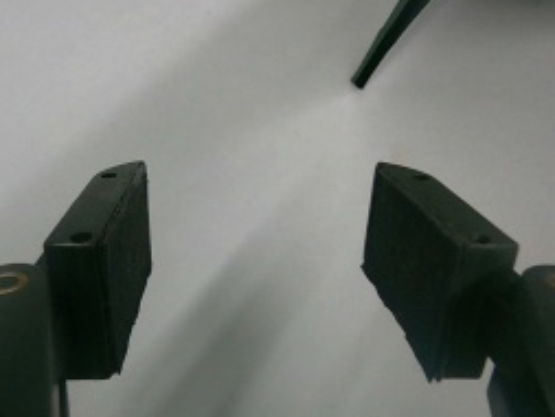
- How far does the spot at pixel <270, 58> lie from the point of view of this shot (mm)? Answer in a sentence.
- In this image, the depth of the spot at pixel <270, 58> is roughly 180 mm.
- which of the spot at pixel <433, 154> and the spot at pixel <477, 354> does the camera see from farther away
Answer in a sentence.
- Between the spot at pixel <433, 154> and the spot at pixel <477, 354>, the more distant from the lens is the spot at pixel <433, 154>.
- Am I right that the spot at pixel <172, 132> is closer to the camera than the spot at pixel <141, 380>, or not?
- no
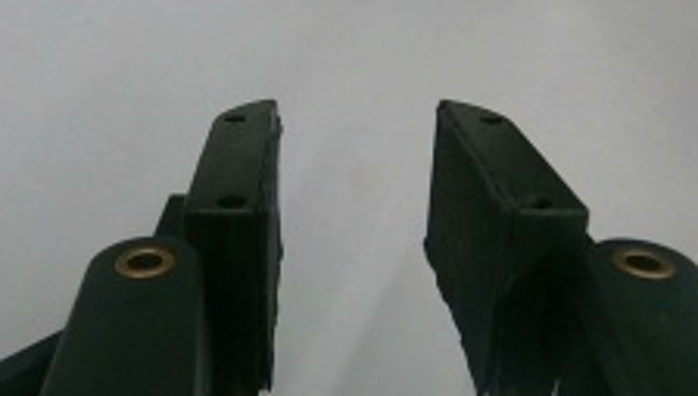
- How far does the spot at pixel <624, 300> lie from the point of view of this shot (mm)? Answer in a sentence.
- In this image, the depth of the spot at pixel <624, 300> is roughly 72 mm.
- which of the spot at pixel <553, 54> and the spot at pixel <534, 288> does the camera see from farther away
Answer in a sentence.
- Between the spot at pixel <553, 54> and the spot at pixel <534, 288>, the more distant from the lens is the spot at pixel <553, 54>.
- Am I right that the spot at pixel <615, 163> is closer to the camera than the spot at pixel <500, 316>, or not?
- no
